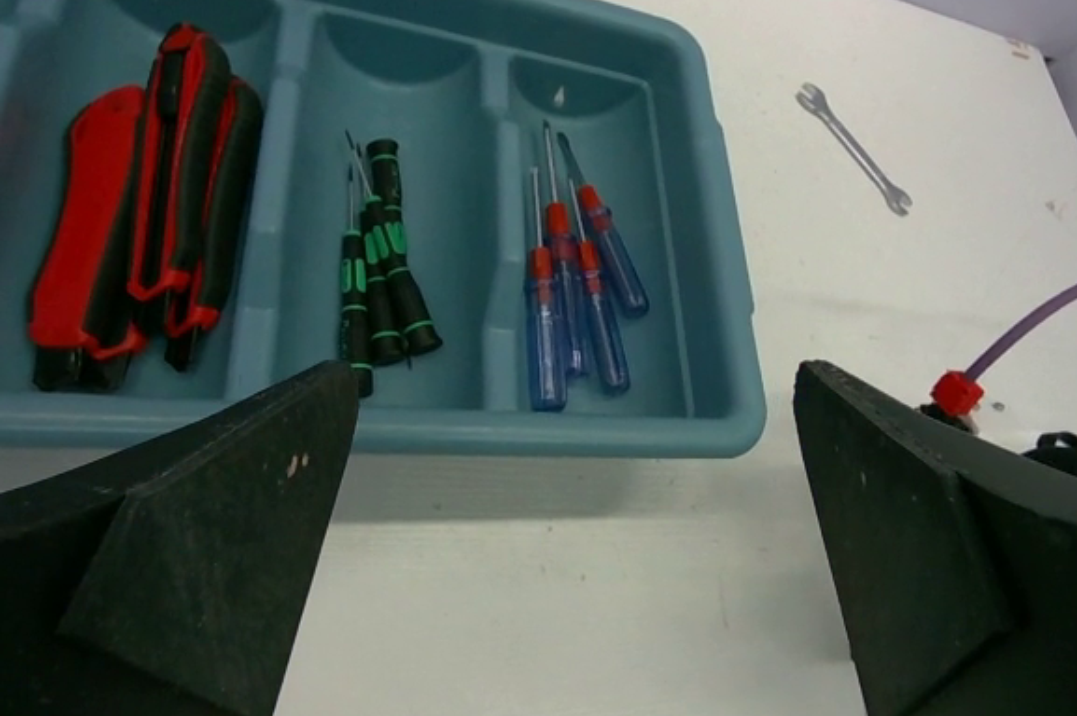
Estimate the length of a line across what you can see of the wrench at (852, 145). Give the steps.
Real span ≈ 14.8 cm
Endpoints: (802, 88), (908, 210)
Span in the image = sqrt((908 - 802)^2 + (210 - 88)^2) = 162 px
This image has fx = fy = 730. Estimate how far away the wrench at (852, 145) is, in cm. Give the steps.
Depth = focal length * real span / span in the image = 730 * 14.8 / 162 = 66.7 cm
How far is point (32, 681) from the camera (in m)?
0.068
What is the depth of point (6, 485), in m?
0.321
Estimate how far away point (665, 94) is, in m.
0.496
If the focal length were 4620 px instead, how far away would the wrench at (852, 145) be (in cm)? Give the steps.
Depth = focal length * real span / span in the image = 4620 * 14.8 / 162 = 422.1 cm
